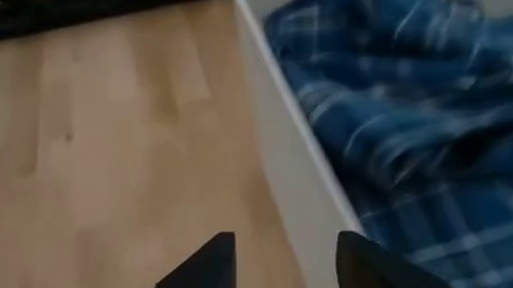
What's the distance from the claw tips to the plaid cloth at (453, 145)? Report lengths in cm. 12.5 cm.
